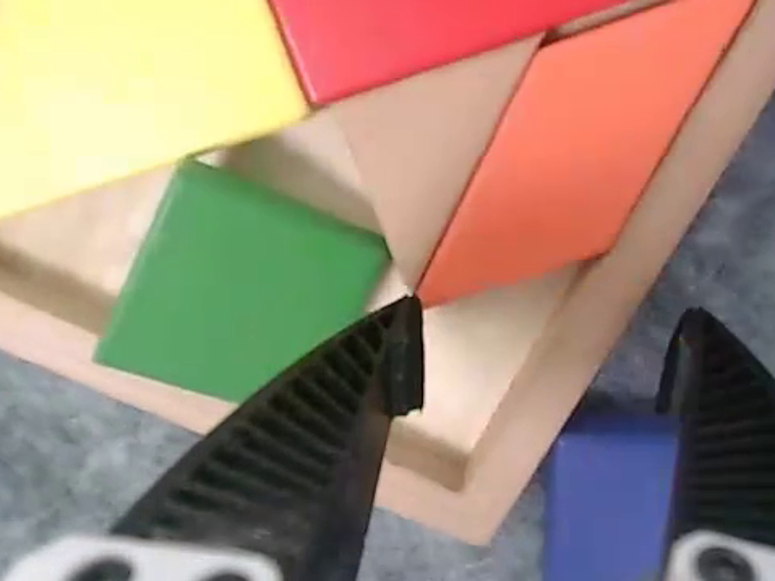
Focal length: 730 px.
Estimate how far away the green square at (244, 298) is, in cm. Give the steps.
True span ≈ 3.8 cm
Opposite edges: (204, 393), (289, 196)
Apparent span = √((289 − 204)² + (393 − 196)²) = 215 px
Distance = focal length × true span / apparent span = 730 × 3.8 / 215 = 12.9 cm
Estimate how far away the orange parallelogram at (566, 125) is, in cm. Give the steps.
True span ≈ 2.6 cm
Opposite edges: (514, 95), (650, 174)
Apparent span = √((650 − 514)² + (174 − 95)²) = 157 px
Distance = focal length × true span / apparent span = 730 × 2.6 / 157 = 12.1 cm
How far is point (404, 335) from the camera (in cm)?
11.1
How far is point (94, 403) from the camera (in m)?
0.143
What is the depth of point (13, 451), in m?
0.146
